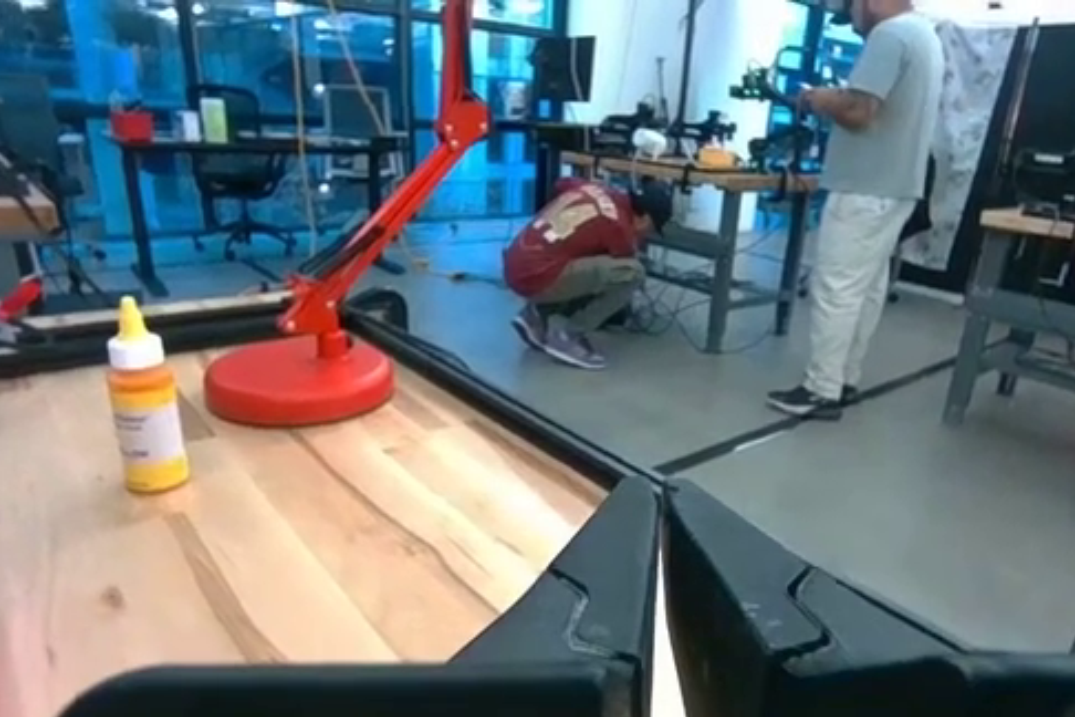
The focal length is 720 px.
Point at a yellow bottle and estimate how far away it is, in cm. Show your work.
Pixel: (142, 377)
Opposite edges: (125, 297), (161, 491)
Apparent span = √((161 − 125)² + (491 − 297)²) = 197 px
Physical span ≈ 12.0 cm
Depth = focal length × physical span ÷ apparent span = 720 × 12.0 ÷ 197 = 43.9 cm
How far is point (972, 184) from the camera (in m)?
3.563
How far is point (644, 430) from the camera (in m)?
2.312
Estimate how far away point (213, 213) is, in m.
3.626
